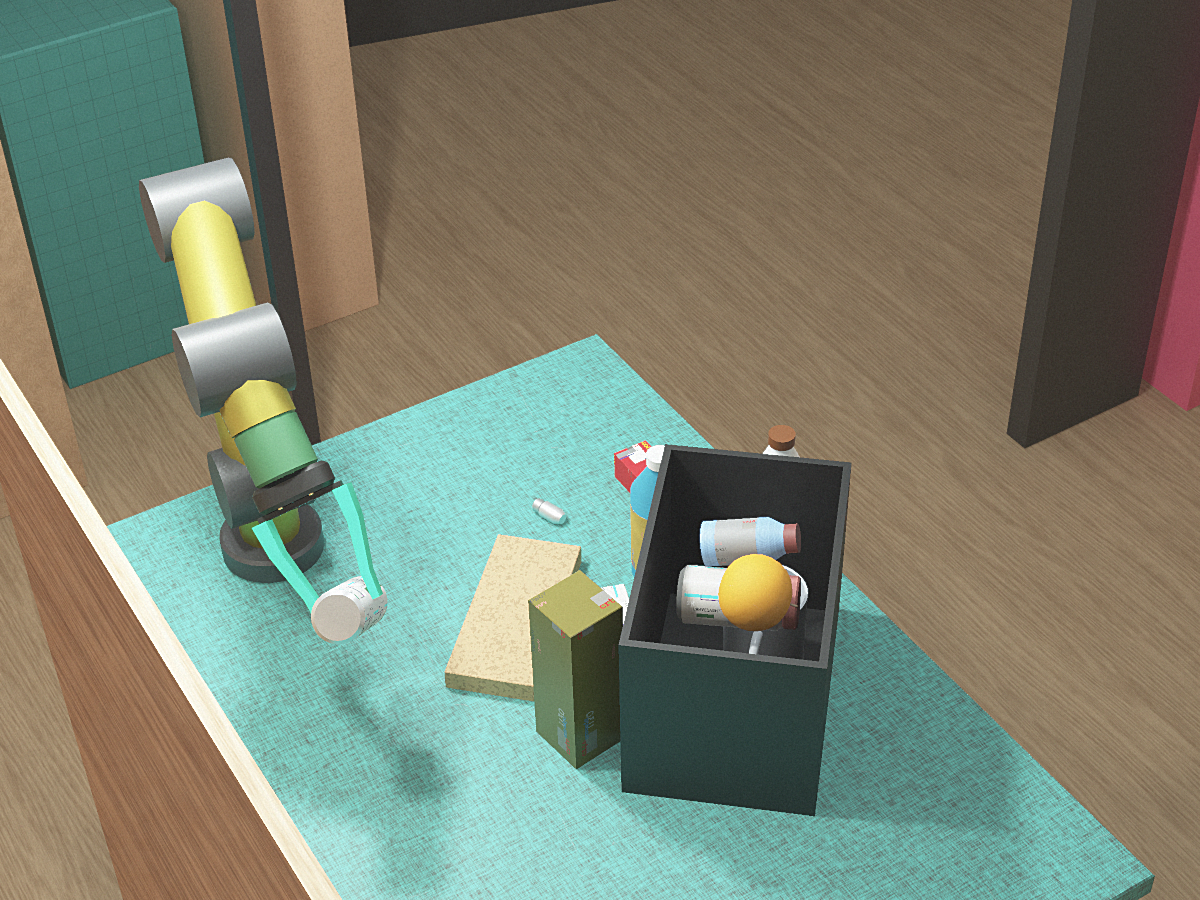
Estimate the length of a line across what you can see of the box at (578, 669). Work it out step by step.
Actual span: about 9.0 cm
Edges: (533, 672), (618, 667)
Apparent span = sqrt((618 - 533)^2 + (672 - 667)^2) = 85 px
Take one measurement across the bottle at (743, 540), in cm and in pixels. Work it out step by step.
Actual span: about 10.3 cm
Edges: (700, 544), (800, 537)
Apparent span = sqrt((800 - 700)^2 + (544 - 537)^2) = 100 px
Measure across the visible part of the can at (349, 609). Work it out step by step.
Actual span: about 5.0 cm
Edges: (335, 588), (364, 631)
Apparent span = sqrt((364 - 335)^2 + (631 - 588)^2) = 52 px
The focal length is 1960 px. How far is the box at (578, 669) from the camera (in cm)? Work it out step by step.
Depth = focal length * actual span / apparent span = 1960 * 9.0 / 85 = 207.5 cm
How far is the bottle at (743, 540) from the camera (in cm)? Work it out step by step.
Depth = focal length * actual span / apparent span = 1960 * 10.3 / 100 = 201.9 cm
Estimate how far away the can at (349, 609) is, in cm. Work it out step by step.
Depth = focal length * actual span / apparent span = 1960 * 5.0 / 52 = 188.5 cm
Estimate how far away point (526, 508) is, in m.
2.362
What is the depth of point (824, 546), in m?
2.155
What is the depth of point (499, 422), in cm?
248.5
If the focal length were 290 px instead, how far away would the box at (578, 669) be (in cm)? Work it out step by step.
Depth = focal length * actual span / apparent span = 290 * 9.0 / 85 = 30.7 cm
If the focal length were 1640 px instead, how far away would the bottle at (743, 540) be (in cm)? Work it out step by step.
Depth = focal length * actual span / apparent span = 1640 * 10.3 / 100 = 168.9 cm
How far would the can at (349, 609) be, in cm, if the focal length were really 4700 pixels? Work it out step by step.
Depth = focal length * actual span / apparent span = 4700 * 5.0 / 52 = 451.9 cm
